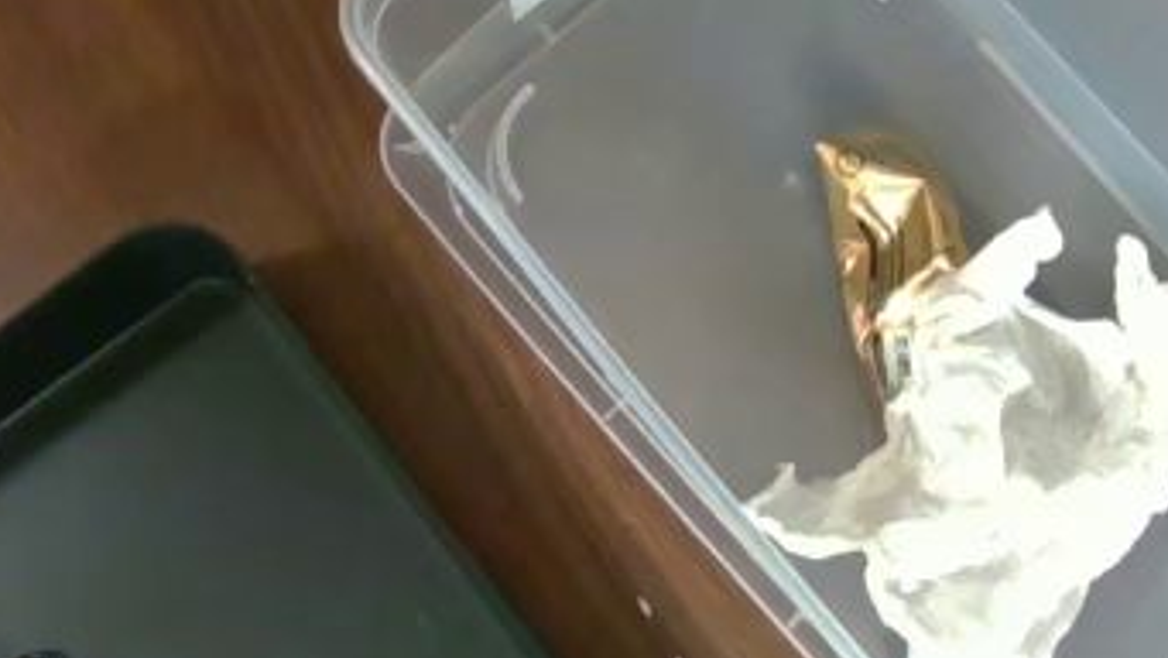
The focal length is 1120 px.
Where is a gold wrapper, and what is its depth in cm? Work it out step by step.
Location: (892, 210)
Opposite edges: (839, 272), (963, 249)
Size in the image = √((963 − 839)² + (272 − 249)²) = 126 px
Physical size ≈ 3.9 cm
Depth = focal length × physical size / size in the image = 1120 × 3.9 / 126 = 34.7 cm
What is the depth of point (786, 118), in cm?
36.6
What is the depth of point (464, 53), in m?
0.333
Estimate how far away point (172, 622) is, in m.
0.332
